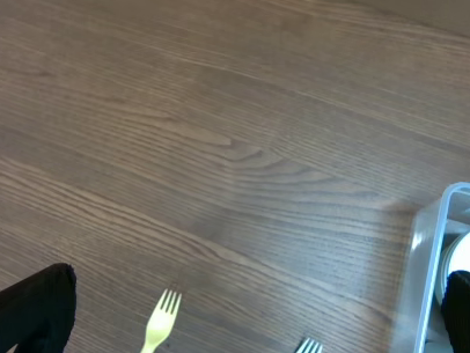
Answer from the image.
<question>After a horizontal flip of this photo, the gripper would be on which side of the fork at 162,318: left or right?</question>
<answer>left</answer>
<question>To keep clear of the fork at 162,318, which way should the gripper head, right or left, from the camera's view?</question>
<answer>right</answer>
